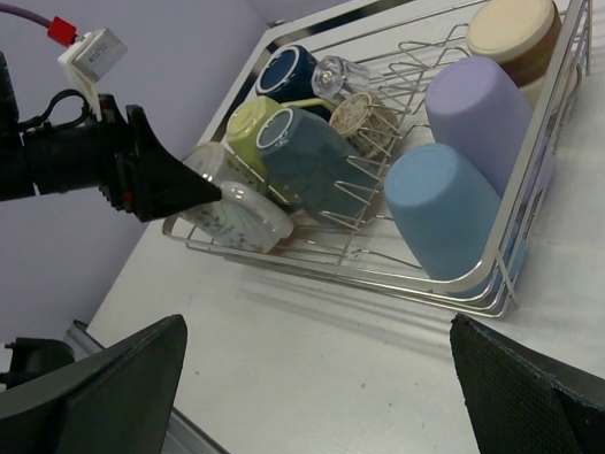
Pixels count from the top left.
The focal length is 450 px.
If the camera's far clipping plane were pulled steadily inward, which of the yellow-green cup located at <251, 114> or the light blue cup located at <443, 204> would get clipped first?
the yellow-green cup
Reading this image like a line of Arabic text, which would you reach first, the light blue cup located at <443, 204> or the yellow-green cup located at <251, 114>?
the light blue cup
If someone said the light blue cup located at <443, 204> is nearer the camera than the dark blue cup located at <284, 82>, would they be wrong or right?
right
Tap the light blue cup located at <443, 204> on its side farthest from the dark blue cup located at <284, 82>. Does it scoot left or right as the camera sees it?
left
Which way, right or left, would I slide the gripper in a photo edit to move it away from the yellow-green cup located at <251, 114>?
right
